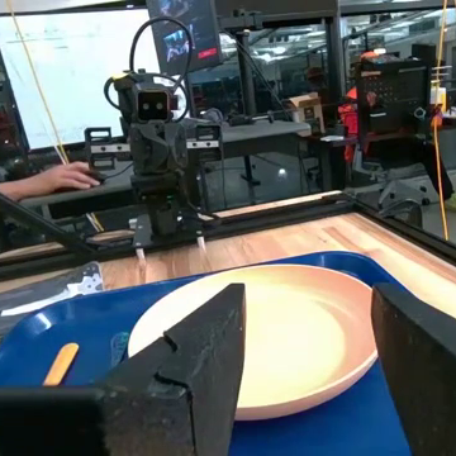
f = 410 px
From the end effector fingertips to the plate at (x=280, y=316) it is 0.364 metres.
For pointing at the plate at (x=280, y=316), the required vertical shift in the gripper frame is down.
